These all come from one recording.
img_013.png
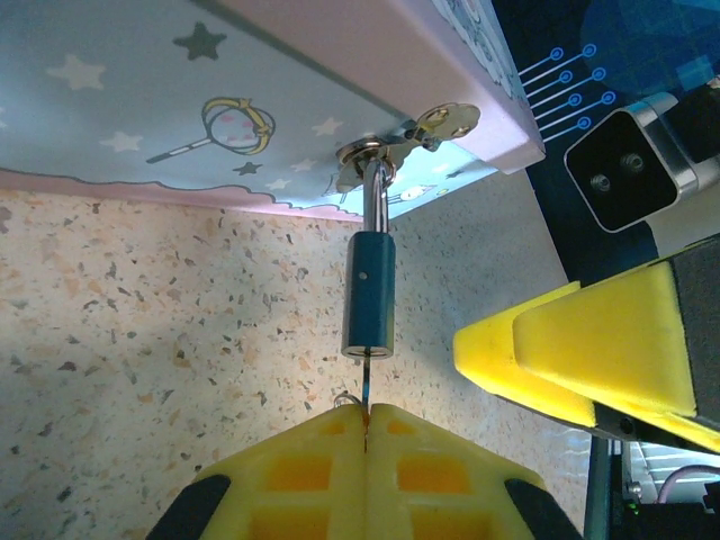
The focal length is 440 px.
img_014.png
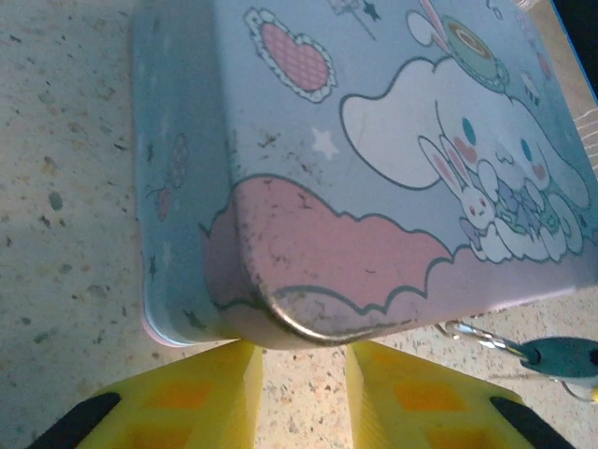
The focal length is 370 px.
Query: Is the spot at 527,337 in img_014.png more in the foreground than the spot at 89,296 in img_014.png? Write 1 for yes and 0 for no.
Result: 0
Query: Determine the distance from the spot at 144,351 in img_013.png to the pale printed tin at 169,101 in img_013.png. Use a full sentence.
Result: The distance from the spot at 144,351 in img_013.png to the pale printed tin at 169,101 in img_013.png is 5.2 cm.
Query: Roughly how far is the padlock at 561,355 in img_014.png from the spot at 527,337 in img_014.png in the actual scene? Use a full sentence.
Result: The estimated distance from the spot at 527,337 in img_014.png to the padlock at 561,355 in img_014.png is 14.7 cm.
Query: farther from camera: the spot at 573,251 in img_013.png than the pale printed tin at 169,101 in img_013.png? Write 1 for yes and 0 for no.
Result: 1
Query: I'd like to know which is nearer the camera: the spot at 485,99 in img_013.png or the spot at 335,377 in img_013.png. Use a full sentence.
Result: Measured from the camera, the closer of the spot at 485,99 in img_013.png and the spot at 335,377 in img_013.png is the spot at 485,99 in img_013.png.
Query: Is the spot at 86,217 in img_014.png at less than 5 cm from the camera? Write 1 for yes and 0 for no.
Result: 0
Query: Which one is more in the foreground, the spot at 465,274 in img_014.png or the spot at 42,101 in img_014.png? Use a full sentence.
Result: Looking at the spot at 465,274 in img_014.png and the spot at 42,101 in img_014.png, the camera sits closer to the spot at 465,274 in img_014.png.
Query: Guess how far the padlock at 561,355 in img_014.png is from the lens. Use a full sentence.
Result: The camera is separated from the padlock at 561,355 in img_014.png by 10.5 cm.
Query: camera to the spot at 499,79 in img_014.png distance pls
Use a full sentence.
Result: Looking through the camera, the spot at 499,79 in img_014.png is about 12.3 cm away.
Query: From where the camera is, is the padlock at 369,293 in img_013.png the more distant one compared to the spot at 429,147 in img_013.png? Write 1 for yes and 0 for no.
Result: 0
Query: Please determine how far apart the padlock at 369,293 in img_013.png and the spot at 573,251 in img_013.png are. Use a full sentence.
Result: The distance of the padlock at 369,293 in img_013.png from the spot at 573,251 in img_013.png is about 65.7 cm.
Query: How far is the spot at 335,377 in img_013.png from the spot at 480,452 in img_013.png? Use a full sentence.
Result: Going straight from the spot at 335,377 in img_013.png to the spot at 480,452 in img_013.png covers 7.5 cm.
